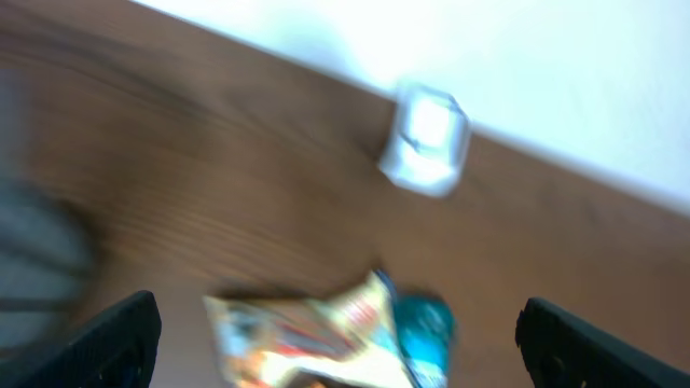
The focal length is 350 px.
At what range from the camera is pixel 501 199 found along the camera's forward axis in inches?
22.03

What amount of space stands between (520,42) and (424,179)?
0.21 m

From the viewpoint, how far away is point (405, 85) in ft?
1.77

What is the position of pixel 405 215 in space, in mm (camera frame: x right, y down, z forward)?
(83, 29, 503)

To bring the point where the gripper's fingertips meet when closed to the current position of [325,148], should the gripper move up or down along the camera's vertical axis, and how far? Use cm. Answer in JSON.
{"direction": "up", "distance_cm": 10.0}

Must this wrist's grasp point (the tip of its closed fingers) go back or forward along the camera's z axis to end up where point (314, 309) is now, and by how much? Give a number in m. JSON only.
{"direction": "forward", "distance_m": 0.309}

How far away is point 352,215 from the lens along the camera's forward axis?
0.48 meters

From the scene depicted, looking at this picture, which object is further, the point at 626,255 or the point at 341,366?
the point at 626,255

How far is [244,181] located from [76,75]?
9.85 inches

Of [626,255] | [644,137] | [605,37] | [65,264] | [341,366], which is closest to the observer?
[341,366]

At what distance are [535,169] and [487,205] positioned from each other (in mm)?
130

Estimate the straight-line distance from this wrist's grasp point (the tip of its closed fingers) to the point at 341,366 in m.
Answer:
0.27

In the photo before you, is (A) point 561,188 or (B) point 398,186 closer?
(B) point 398,186

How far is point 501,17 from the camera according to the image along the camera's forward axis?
0.41 m

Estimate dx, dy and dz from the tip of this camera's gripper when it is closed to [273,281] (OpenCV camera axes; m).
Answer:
(-0.089, 0.072, 0.328)

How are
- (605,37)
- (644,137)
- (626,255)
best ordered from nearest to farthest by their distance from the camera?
(605,37) → (644,137) → (626,255)

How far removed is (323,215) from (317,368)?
0.20 m

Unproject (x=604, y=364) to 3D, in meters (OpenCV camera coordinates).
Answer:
(0.051, 0.034, 0.069)

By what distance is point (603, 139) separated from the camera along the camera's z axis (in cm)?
56.0

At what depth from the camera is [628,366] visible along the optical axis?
6.4 cm

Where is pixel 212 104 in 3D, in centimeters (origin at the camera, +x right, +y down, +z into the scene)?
(-18.5, -12.4, 47.9)

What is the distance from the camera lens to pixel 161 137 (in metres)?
0.44

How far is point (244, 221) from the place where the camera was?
43.8 centimetres

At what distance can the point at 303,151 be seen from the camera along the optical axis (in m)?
0.49

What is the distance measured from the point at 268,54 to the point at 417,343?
45.3 cm

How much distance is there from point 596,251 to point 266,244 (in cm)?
53.6

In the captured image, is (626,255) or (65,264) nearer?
(65,264)
